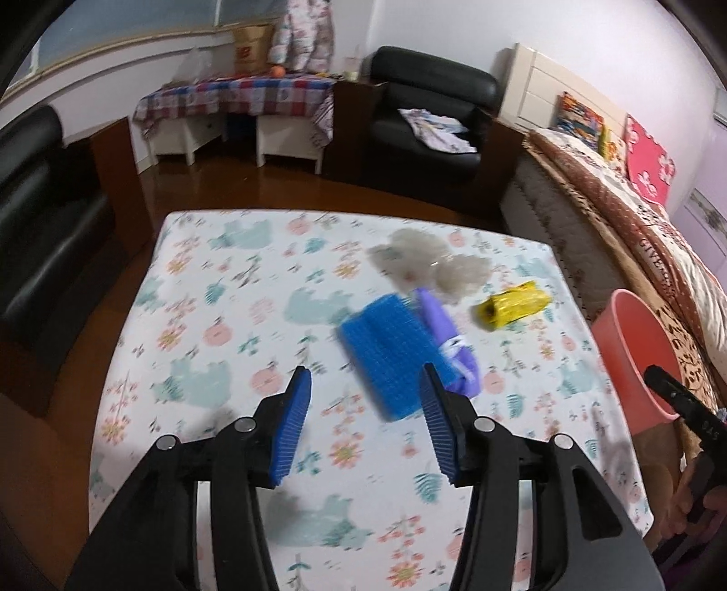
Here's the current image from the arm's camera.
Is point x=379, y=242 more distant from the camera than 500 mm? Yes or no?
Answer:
No
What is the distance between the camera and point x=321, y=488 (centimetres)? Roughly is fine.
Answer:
Along the camera's viewing axis, point x=321, y=488 is 14 cm out.
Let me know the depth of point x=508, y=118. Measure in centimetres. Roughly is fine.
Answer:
Measured from the camera, point x=508, y=118 is 133 cm away.
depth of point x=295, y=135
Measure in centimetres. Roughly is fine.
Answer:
Point x=295, y=135 sits 123 cm from the camera.
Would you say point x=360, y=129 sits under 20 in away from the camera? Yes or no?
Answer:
No
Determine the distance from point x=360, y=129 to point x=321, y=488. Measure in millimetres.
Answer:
The estimated distance from point x=321, y=488 to point x=360, y=129 is 1326 mm.
